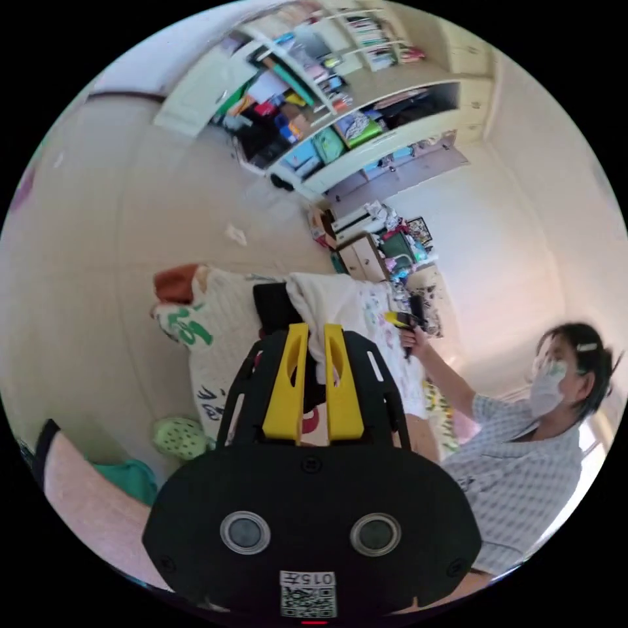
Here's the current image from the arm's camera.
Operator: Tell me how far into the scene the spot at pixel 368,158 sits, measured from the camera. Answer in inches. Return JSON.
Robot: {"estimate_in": 66.1}
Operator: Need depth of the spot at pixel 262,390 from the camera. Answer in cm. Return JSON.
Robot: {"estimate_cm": 7.4}
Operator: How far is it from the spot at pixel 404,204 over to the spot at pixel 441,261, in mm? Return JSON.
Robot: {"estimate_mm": 962}
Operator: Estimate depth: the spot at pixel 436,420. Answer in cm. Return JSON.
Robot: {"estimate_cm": 143.3}
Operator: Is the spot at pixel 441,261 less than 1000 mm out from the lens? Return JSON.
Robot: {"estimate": false}
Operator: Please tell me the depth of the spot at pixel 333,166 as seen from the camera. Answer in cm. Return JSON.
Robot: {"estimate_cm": 173.0}
